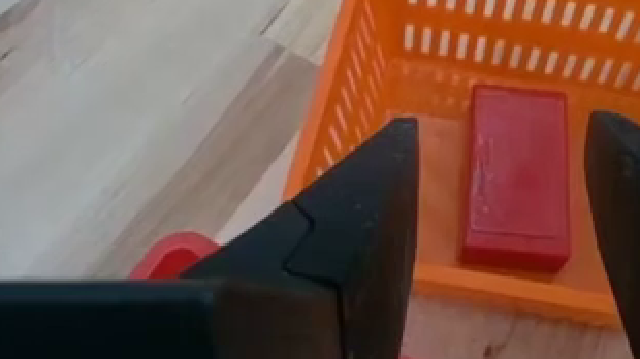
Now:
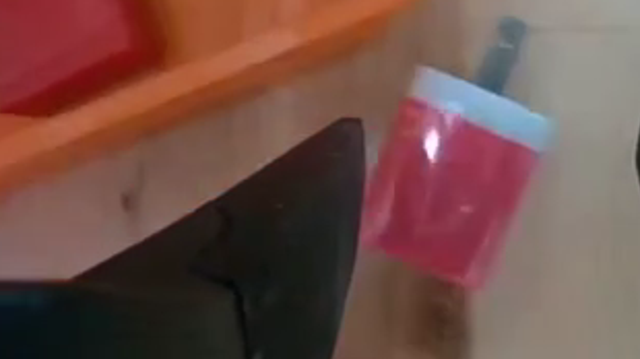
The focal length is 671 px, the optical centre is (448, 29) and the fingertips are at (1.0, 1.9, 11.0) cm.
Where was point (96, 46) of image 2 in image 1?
[538, 241]
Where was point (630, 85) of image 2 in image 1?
out of view
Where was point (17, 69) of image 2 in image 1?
[488, 226]
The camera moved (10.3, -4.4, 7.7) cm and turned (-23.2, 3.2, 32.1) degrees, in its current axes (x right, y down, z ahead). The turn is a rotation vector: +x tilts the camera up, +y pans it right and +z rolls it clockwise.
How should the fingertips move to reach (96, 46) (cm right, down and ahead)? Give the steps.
Same point in image 1: (538, 241)
Lens distortion: small
Without the rotation = (538, 241) rotated by (23.2, -3.2, -32.1) degrees = (521, -91)
Shift in x = 521 - 96 = 425 px
Pixels from centre = 521 - 448 = 73 px
Depth = (focal length · move right - pixels from centre · move ahead) / shift = (671 · 10.3 - 73 · 7.7) / 425 = (6911.3 - 562.1) / 425 = 6349.2 / 425 = 14.9 cm
Right of the camera = (x - centre x) · depth / focal length = (96 - 448) · 14.9 / 671 = -7.8 cm
Down from the camera = (y - centre y) · depth / focal length = (46 - 29) · 14.9 / 671 = 0.4 cm
Offset = (right, down, depth) - fingertips = (-7.8, 0.4, 14.9) - (1.0, 1.9, 11.0) = (-8.8, -1.5, 3.9) cm
Between the fingers? no
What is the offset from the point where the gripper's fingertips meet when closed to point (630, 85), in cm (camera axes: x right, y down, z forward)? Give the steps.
Same point in image 1: out of view, so can't triangulate
Estimated depth ≈ 15.1 cm
Right of the camera = (x - centre x) · depth / focal length = (630 - 448) · 15.1 / 671 = 4.1 cm
Down from the camera = (y - centre y) · depth / focal length = (85 - 29) · 15.1 / 671 = 1.3 cm
Offset = (right, down, depth) - fingertips = (4.1, 1.3, 15.1) - (1.0, 1.9, 11.0) = (3.1, -0.6, 4.1) cm
Between the fingers? no
